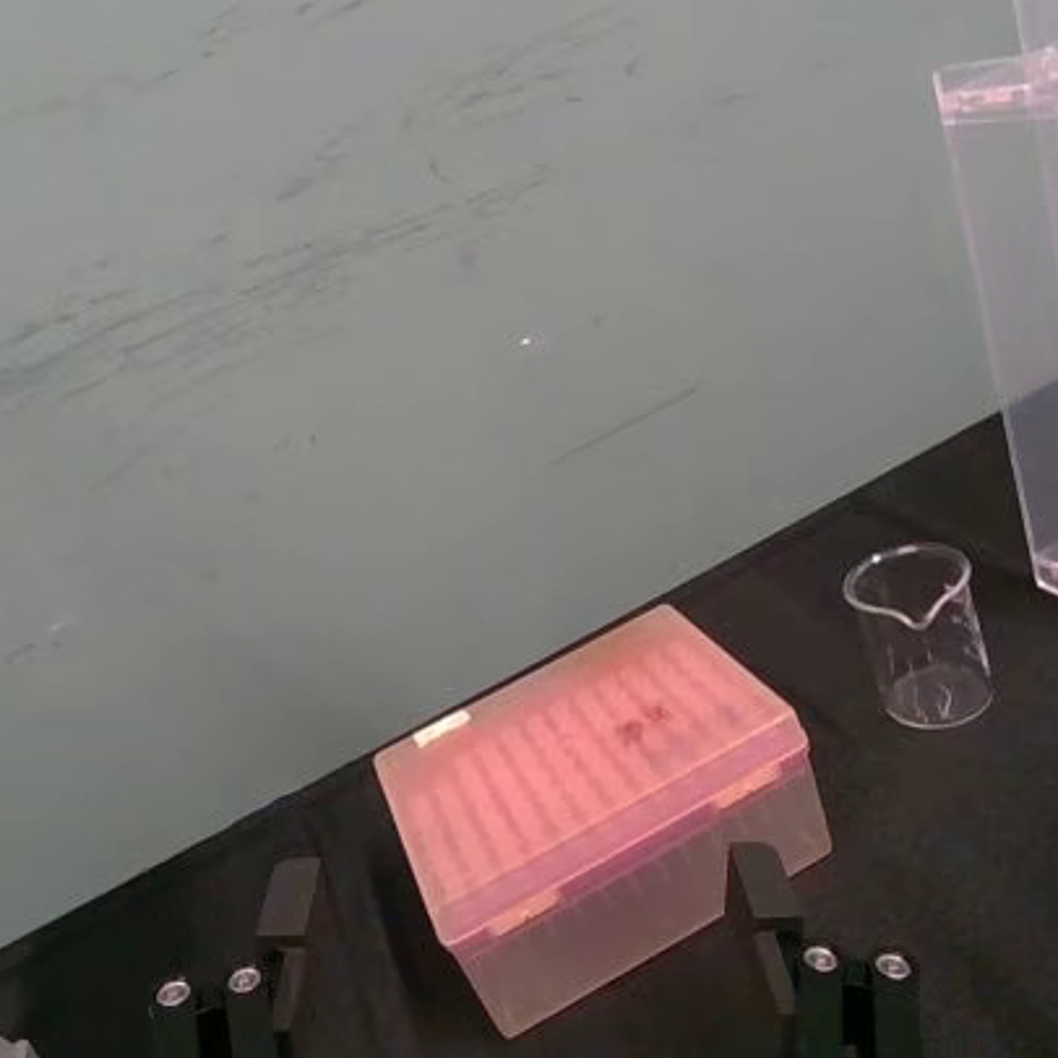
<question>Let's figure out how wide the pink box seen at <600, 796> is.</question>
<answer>Around 11.7 centimetres across.</answer>
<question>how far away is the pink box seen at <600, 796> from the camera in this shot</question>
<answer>Approximately 30.1 centimetres.</answer>
